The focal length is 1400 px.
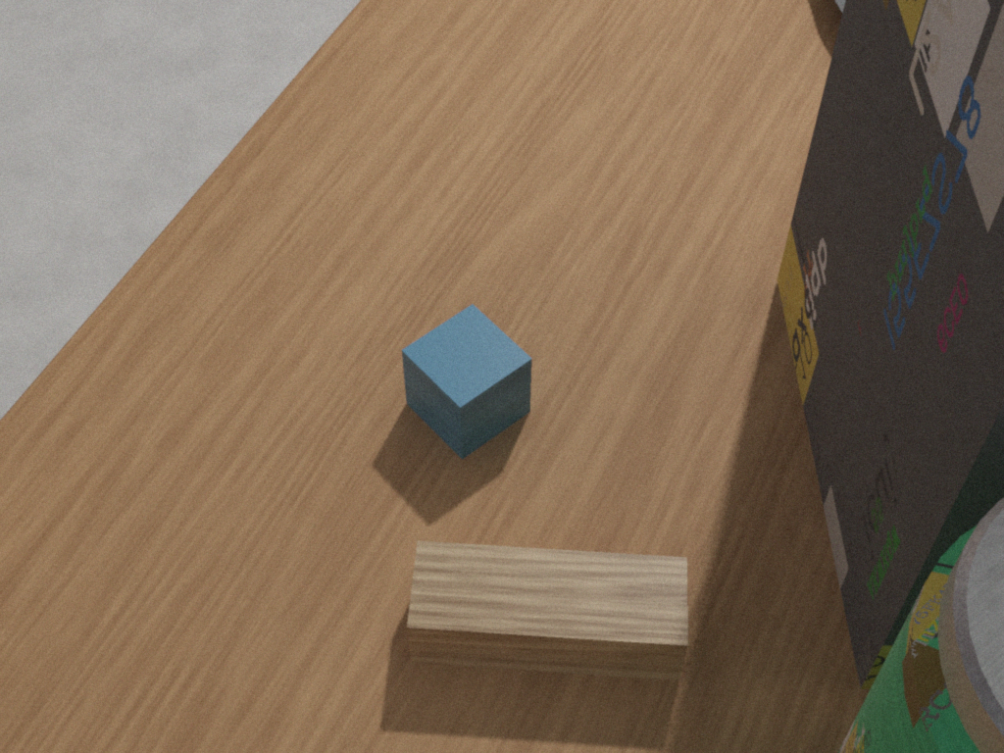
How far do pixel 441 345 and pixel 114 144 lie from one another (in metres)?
1.25

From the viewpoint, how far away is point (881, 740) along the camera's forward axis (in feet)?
0.96

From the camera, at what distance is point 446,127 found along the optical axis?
1.767 feet

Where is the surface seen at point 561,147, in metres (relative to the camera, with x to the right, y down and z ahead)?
(0.023, -0.087, 0.532)

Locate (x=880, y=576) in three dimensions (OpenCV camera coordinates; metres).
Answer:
(0.102, 0.054, 0.377)

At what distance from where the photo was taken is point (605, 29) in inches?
22.57

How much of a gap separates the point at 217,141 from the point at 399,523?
4.043 ft

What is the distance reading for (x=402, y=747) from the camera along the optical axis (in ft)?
1.28

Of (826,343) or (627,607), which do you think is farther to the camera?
(826,343)

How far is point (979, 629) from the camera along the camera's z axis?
254 mm

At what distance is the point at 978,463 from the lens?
30.5cm

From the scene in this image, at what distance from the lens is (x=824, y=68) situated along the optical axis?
22.03 inches

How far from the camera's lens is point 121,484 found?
0.44 m

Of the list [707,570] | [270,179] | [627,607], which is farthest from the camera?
[270,179]

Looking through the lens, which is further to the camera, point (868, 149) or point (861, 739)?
point (868, 149)

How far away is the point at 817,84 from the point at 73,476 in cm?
31.9

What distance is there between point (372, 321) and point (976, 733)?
10.88 inches
